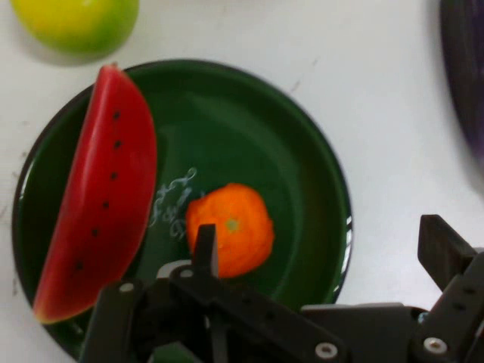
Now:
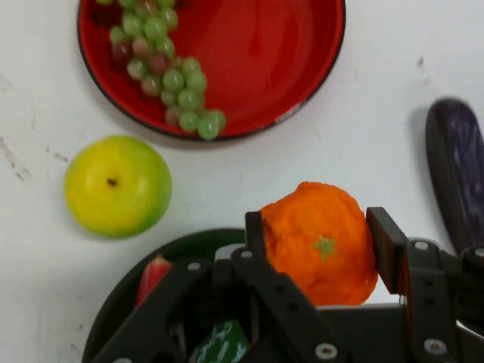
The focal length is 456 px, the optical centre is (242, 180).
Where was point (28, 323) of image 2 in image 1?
out of view
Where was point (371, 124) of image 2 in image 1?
out of view
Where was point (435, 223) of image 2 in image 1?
[440, 83]
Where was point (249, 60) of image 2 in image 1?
out of view
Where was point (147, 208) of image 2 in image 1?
[109, 12]
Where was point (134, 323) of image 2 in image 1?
on the gripper
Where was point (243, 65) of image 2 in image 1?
out of view
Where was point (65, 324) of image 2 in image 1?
[7, 146]
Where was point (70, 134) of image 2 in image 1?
out of view
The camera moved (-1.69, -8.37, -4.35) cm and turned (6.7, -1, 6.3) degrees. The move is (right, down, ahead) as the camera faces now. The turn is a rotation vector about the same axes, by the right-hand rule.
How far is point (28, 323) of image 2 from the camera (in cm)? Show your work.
In image 1: out of view, so can't triangulate
Estimated depth ≈ 37.1 cm
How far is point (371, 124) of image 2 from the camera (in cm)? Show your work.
In image 1: out of view, so can't triangulate
Estimated depth ≈ 41.2 cm
